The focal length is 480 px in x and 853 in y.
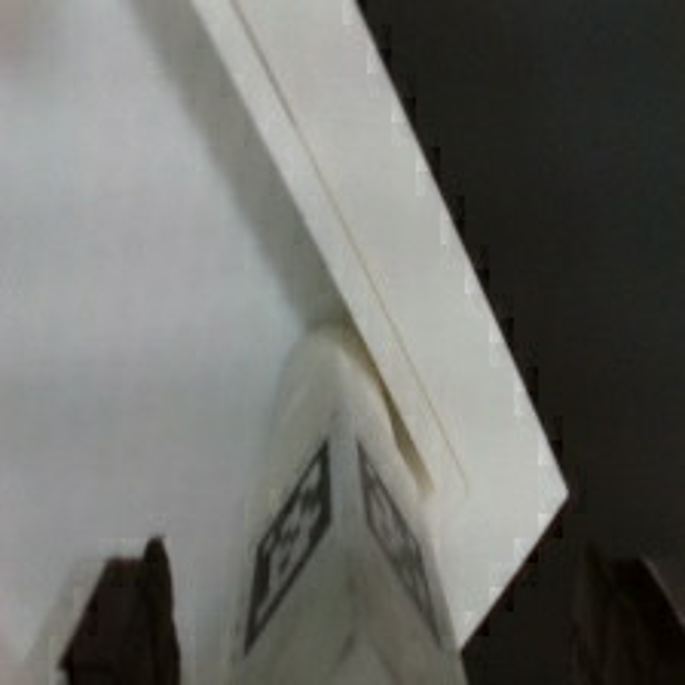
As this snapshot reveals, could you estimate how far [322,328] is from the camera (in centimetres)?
14.2

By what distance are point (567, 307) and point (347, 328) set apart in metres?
0.072

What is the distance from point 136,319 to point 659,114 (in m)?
0.162

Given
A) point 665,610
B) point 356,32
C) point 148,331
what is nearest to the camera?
point 665,610

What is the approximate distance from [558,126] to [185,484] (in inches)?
5.12

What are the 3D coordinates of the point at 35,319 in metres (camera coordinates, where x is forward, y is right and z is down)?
(0.140, -0.090, -0.003)

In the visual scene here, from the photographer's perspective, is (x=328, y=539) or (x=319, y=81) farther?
(x=319, y=81)

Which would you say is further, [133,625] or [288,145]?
[288,145]

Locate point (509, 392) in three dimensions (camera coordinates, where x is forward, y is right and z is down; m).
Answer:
(0.127, 0.042, 0.008)

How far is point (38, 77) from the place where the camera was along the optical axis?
0.131 meters

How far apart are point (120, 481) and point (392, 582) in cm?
10.6

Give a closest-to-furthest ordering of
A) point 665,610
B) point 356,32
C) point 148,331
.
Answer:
point 665,610 → point 356,32 → point 148,331

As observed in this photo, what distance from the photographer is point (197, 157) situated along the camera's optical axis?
13.7 centimetres

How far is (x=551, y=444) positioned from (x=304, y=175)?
10.1cm

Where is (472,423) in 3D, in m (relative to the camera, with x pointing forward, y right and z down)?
(0.127, 0.033, 0.013)

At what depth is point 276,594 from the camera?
8.1 centimetres

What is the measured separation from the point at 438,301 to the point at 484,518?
37mm

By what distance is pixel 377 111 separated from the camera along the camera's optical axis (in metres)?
0.113

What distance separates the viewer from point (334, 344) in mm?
129

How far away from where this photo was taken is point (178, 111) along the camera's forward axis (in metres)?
0.135

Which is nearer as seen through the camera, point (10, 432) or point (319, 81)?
point (319, 81)

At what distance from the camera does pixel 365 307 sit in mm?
121

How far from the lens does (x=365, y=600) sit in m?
0.063
